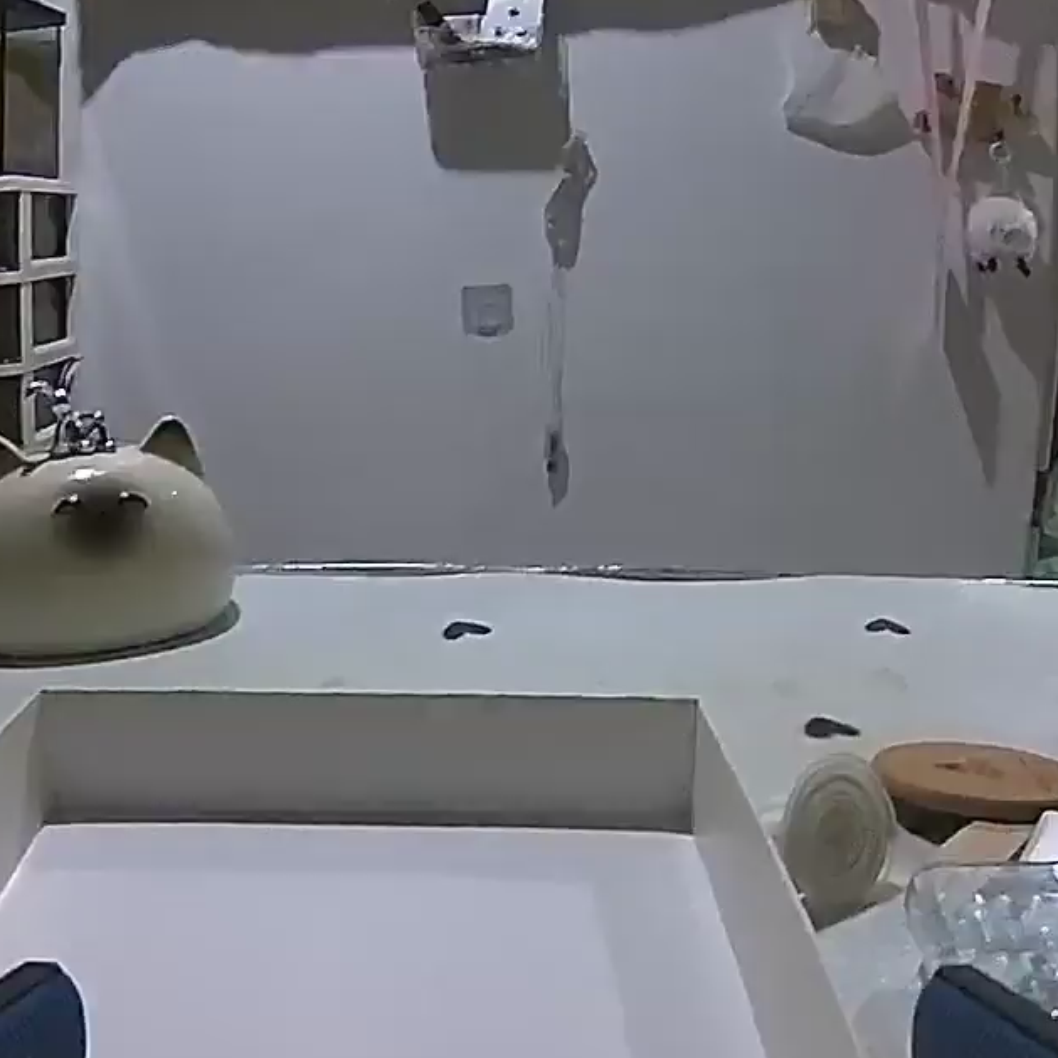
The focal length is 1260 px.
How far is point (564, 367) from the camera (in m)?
1.351
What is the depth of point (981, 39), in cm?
118.5
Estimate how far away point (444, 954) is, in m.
0.403
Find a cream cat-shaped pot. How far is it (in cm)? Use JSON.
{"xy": [95, 552], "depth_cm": 64.6}
